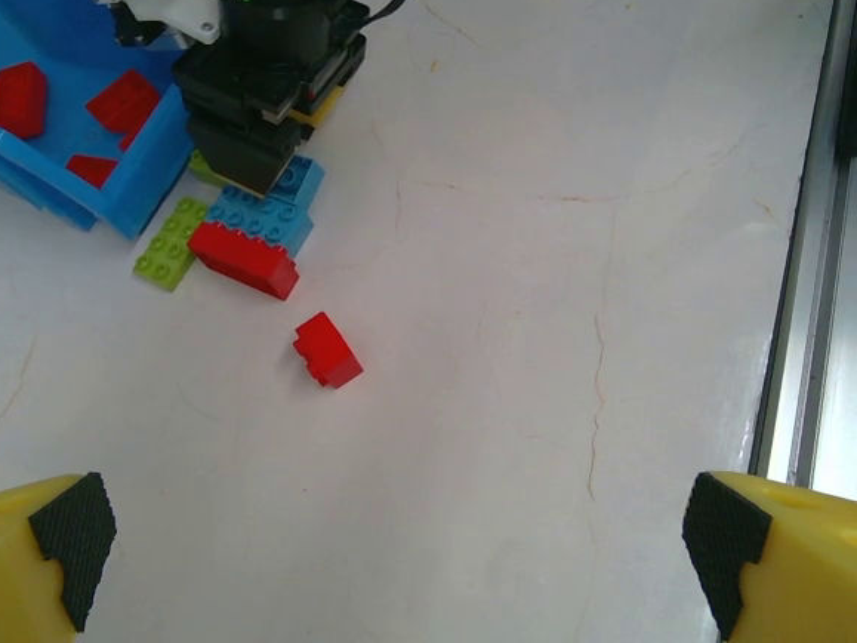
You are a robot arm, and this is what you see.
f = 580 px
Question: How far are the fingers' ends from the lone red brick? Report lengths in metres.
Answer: Approx. 0.220 m

